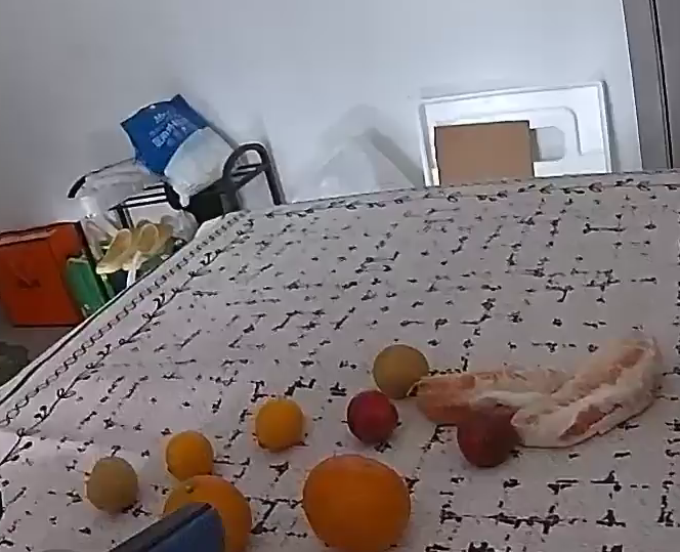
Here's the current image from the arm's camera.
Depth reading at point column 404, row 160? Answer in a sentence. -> Point column 404, row 160 has a depth from the camera of 1.99 metres.
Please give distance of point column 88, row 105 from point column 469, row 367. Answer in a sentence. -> distance from point column 88, row 105 to point column 469, row 367 is roughly 2.22 metres
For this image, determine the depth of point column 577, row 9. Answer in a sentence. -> The z-distance from the camera to point column 577, row 9 is 1.63 metres.
